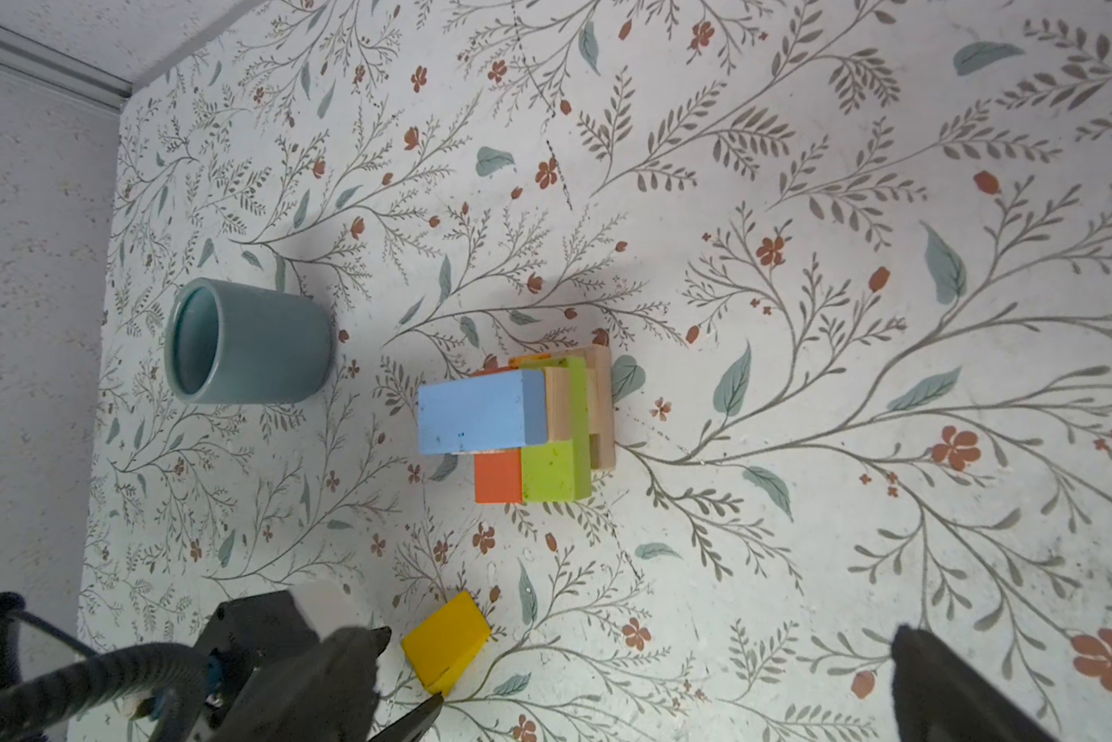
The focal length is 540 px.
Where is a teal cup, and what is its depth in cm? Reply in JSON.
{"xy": [245, 337], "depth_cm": 34.1}
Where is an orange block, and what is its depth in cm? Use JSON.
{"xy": [498, 468], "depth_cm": 25.6}
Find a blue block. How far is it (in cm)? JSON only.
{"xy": [481, 414], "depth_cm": 22.4}
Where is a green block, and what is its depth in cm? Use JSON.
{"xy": [556, 468], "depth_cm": 24.0}
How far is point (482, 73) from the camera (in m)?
0.348
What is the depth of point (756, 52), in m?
0.260
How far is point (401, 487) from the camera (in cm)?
35.0
